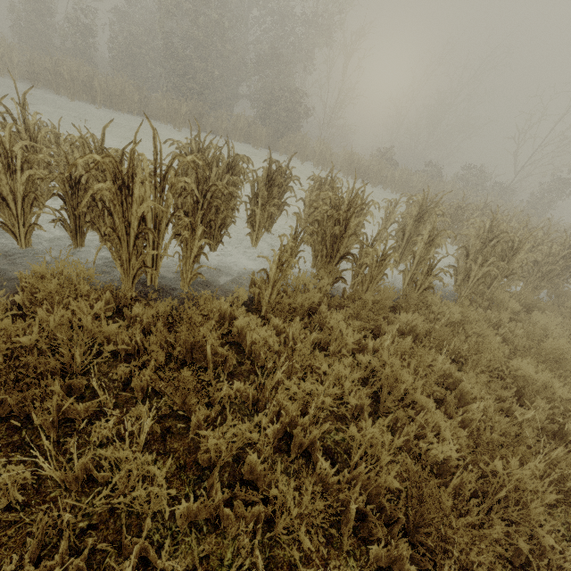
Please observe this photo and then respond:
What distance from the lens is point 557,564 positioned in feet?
7.33

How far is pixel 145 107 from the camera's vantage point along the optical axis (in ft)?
62.9

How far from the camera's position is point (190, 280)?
411cm

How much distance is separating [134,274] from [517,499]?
4.43 metres

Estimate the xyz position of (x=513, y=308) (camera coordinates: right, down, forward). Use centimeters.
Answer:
(482, 48, 603)

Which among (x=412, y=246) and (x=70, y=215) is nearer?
(x=70, y=215)

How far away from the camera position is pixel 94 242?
4.81m

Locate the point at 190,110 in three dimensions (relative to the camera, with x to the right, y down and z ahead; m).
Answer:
(-6.14, -11.33, 18.45)

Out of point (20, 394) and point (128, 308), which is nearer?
point (20, 394)

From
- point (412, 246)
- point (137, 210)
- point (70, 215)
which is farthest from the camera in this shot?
point (412, 246)

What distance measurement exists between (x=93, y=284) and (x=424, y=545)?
4467 millimetres

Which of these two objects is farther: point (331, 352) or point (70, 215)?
point (70, 215)

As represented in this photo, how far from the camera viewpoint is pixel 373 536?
2.07 metres

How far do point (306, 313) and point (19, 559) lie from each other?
11.0 ft

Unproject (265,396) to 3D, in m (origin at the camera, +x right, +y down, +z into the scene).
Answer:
(-0.20, 1.08, 2.78)

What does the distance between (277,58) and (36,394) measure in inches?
1000

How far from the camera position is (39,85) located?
16.9 metres

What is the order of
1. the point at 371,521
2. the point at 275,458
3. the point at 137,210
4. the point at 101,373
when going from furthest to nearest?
the point at 137,210 → the point at 101,373 → the point at 275,458 → the point at 371,521

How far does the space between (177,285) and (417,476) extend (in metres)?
3.70

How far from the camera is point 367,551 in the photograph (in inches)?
83.7

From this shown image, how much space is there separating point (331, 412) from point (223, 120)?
853 inches

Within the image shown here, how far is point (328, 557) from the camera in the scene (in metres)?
2.04

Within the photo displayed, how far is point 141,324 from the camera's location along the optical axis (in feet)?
10.9
